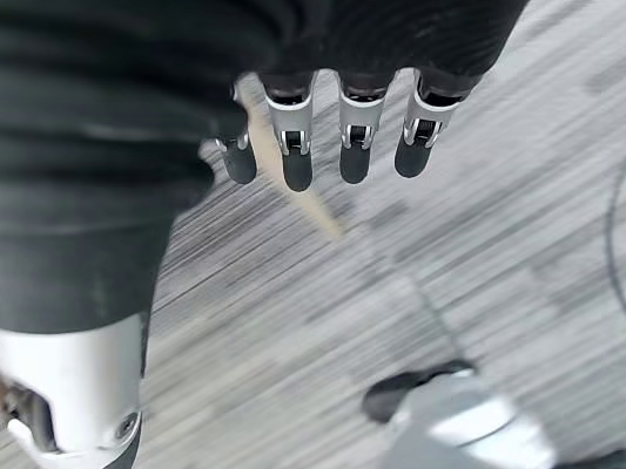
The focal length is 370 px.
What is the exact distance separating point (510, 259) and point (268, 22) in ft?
1.952

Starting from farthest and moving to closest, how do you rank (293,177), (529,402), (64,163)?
(529,402) → (293,177) → (64,163)

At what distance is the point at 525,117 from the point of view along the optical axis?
0.587 meters

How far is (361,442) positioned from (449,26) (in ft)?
2.090

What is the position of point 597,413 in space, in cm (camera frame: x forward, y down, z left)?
(54.4, 25.8, -40.6)

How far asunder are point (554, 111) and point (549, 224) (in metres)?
0.165

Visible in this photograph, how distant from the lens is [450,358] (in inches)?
22.61

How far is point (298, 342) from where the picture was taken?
0.608 meters

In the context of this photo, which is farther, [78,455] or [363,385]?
[363,385]

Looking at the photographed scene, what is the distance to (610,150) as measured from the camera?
569mm

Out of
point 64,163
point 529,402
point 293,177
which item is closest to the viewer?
point 64,163

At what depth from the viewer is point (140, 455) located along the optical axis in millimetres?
640

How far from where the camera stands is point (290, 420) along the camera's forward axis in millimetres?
605

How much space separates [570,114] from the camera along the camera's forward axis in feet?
1.905

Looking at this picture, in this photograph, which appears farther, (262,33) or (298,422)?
(298,422)

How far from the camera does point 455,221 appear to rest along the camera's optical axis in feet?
1.925

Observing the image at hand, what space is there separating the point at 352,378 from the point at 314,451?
14.5 centimetres

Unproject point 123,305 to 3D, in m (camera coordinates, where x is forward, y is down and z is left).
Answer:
(0.060, 0.012, 0.032)

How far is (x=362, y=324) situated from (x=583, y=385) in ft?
1.049

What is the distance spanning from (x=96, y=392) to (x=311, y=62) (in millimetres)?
82

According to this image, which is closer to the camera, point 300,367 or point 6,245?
point 6,245

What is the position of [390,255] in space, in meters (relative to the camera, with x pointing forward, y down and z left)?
(0.596, 0.034, -0.121)

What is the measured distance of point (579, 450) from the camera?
0.543 meters
